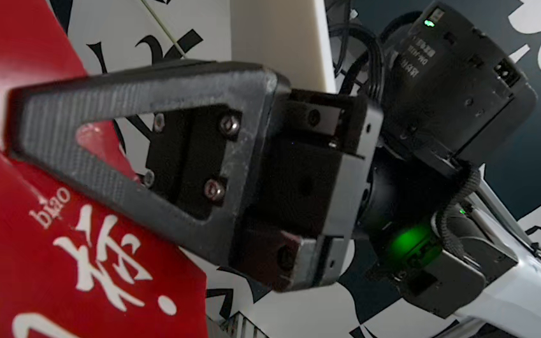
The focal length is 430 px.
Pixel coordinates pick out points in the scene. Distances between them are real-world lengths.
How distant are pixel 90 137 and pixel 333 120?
0.248 feet

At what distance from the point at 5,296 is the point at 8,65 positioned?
5.0cm

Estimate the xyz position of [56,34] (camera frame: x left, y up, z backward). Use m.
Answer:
(0.055, 0.032, -0.108)

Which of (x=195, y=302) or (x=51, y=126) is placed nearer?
(x=51, y=126)

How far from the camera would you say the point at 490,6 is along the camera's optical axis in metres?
0.610

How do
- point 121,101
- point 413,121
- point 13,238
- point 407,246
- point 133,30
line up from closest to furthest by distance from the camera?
point 13,238 → point 121,101 → point 413,121 → point 407,246 → point 133,30

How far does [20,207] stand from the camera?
0.095m

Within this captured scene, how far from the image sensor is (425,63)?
0.663ft

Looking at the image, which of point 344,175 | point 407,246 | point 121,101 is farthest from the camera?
point 407,246

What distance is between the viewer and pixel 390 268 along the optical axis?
24.6cm

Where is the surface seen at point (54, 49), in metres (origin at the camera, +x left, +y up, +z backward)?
(0.055, 0.028, -0.107)

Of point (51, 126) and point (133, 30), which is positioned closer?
point (51, 126)

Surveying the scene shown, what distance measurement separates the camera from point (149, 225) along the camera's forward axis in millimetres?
125

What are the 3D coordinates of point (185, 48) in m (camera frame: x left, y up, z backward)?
(0.126, 0.159, -0.631)

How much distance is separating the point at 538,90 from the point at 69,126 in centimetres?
68.7

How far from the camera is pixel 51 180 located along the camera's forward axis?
0.350 ft

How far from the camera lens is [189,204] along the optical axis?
0.142 meters

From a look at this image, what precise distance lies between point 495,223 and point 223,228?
8.22 inches

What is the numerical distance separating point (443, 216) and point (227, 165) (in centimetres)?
15.0

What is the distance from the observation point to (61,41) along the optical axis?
0.109 meters

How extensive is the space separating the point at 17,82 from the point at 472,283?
25.3 cm

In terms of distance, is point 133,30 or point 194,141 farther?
point 133,30

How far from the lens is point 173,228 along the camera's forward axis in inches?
5.14
